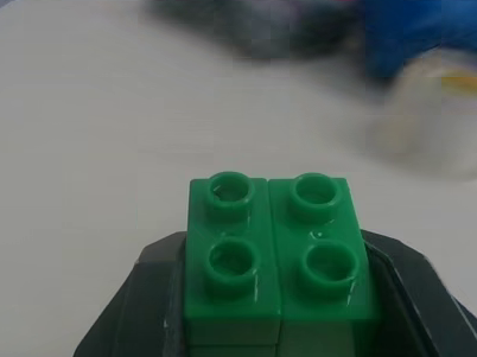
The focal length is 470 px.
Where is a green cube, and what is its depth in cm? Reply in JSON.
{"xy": [233, 299], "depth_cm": 7.4}
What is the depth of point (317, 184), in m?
0.085
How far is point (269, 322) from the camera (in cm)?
7.2
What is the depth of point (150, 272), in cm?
7.3
